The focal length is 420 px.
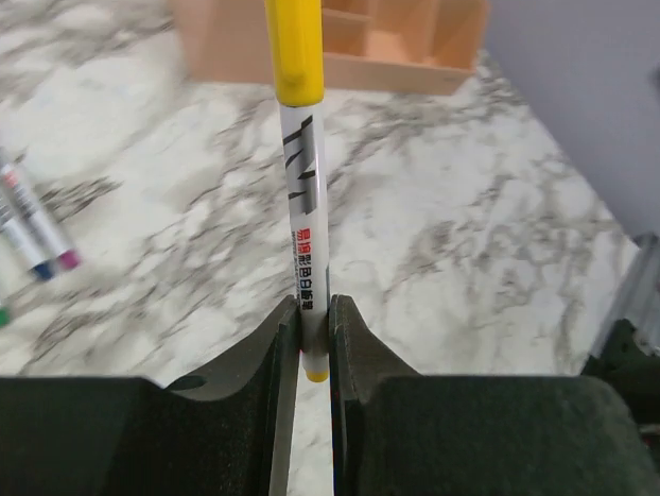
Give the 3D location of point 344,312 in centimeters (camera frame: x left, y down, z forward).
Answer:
(-0.4, 1.9, 12.2)

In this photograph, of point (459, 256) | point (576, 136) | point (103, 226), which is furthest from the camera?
point (576, 136)

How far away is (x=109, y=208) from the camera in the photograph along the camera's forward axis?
275mm

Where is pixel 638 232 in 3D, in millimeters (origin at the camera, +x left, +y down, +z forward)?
(-463, -24, 611)

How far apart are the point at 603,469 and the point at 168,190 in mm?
307

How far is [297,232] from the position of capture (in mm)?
110

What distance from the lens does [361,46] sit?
0.40m

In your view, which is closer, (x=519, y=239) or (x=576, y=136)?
(x=519, y=239)

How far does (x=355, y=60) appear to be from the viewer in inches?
15.41

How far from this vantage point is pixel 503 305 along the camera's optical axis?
1.353 ft

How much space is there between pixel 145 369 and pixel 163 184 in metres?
0.13

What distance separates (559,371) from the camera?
0.41m

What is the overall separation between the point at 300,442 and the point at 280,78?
246 mm

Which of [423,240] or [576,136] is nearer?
[423,240]

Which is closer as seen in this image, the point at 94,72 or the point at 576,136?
the point at 94,72

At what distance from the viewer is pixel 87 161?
0.920 ft

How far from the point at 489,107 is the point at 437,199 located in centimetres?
20.8

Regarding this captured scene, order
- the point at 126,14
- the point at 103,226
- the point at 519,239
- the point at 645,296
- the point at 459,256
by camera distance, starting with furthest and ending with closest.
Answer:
the point at 645,296
the point at 519,239
the point at 459,256
the point at 126,14
the point at 103,226

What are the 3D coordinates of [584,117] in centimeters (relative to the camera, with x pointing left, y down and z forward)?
(-36.4, -18.7, 58.6)

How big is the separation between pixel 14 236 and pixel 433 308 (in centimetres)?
30.8

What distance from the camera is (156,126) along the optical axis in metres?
0.32

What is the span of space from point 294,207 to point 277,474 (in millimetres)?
61

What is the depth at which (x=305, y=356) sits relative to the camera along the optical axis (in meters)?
0.14
